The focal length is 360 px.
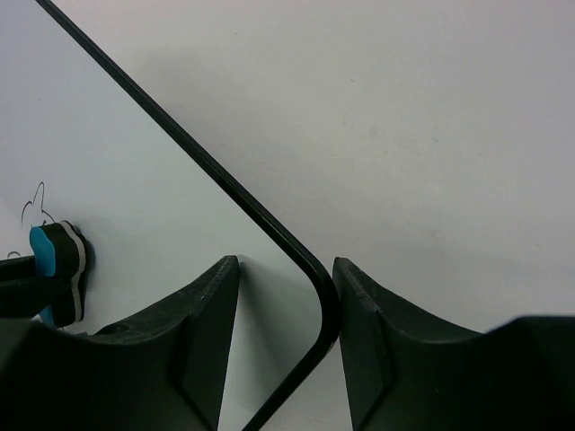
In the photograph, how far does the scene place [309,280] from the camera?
0.13 m

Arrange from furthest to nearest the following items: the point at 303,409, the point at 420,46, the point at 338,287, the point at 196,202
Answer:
the point at 420,46 > the point at 303,409 > the point at 196,202 > the point at 338,287

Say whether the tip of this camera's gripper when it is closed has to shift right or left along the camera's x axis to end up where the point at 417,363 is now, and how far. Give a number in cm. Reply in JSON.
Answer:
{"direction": "right", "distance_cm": 2.2}

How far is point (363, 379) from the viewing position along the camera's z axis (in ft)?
0.30

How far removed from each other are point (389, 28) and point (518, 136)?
0.20 m

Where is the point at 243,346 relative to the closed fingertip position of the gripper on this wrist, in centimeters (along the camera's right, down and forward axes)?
(-1.5, 3.8, 0.3)

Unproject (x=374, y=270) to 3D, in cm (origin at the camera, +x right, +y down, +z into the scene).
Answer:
(8.2, 5.2, 32.6)

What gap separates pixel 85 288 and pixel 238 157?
8.46 inches

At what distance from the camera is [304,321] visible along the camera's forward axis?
0.13 meters

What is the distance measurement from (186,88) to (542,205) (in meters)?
0.41

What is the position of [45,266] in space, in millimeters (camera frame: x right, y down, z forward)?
(-144, 31, 210)

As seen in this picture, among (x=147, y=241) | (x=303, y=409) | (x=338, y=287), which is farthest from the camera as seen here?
(x=303, y=409)

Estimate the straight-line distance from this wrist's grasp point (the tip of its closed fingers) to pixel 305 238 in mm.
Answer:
201

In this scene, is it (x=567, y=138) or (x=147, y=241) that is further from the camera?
(x=567, y=138)

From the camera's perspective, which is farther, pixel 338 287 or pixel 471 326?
pixel 471 326

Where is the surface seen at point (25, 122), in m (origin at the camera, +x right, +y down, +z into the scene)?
(-0.188, -0.067, 0.253)

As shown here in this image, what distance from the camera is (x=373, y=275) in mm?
325

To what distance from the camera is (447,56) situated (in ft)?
1.32

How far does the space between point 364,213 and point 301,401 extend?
0.588ft

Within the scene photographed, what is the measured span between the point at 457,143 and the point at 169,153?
1.000 ft

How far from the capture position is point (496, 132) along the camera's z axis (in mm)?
358

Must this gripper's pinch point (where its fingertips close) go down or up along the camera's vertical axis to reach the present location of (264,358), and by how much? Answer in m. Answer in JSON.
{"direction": "down", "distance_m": 0.041}

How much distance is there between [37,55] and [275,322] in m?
0.24

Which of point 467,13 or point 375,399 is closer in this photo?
point 375,399

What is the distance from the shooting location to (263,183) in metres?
0.38

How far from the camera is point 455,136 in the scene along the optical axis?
0.36 metres

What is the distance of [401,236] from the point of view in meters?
0.33
